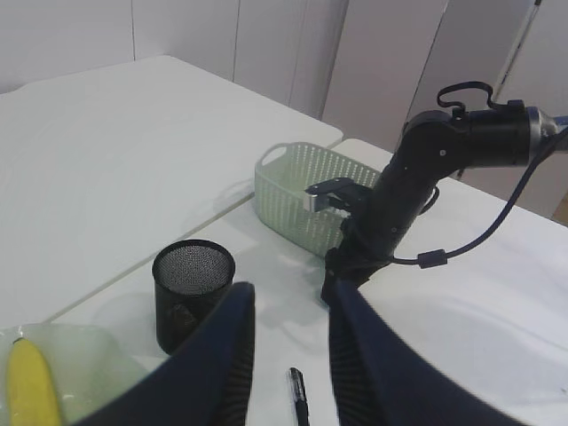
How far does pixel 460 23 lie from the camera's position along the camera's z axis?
1.722 meters

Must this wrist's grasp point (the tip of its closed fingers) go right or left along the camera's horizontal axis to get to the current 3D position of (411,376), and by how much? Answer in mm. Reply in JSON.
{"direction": "right", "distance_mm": 19}

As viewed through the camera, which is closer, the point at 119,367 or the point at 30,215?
the point at 119,367

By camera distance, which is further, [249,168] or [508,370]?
[249,168]

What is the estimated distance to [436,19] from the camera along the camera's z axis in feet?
5.815

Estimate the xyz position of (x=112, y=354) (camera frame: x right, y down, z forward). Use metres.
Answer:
(-0.166, 0.150, 0.424)

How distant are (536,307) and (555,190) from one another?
4.258ft

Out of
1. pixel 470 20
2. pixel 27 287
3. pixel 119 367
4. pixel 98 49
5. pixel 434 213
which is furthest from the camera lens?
pixel 470 20

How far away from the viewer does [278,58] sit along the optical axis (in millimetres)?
1739

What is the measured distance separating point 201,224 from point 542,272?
0.541m

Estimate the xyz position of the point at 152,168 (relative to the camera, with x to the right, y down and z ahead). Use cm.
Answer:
(-23.4, -5.4, 77.5)

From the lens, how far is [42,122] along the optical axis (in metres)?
0.844

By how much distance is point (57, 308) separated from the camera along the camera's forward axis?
0.509m

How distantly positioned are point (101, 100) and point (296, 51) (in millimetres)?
1063

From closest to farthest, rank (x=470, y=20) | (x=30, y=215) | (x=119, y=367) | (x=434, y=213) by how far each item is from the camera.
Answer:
(x=119, y=367) → (x=30, y=215) → (x=434, y=213) → (x=470, y=20)

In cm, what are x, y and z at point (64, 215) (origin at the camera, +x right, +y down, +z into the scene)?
(-32.0, 2.4, 63.9)

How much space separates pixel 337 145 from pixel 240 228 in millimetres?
377

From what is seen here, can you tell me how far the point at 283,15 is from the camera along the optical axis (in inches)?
64.55

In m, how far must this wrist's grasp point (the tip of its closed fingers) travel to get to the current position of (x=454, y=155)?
0.357

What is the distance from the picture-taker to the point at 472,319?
23.33 inches

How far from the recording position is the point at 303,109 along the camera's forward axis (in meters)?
2.111

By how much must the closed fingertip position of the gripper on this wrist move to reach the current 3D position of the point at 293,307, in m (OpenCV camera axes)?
(0.009, 0.108, 0.443)

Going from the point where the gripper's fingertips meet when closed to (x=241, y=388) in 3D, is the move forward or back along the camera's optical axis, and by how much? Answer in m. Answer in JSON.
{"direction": "back", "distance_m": 0.024}

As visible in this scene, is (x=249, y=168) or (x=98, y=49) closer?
(x=249, y=168)

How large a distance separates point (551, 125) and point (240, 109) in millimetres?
725

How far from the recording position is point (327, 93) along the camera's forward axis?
220.6 centimetres

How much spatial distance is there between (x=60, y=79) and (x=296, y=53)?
1052 millimetres
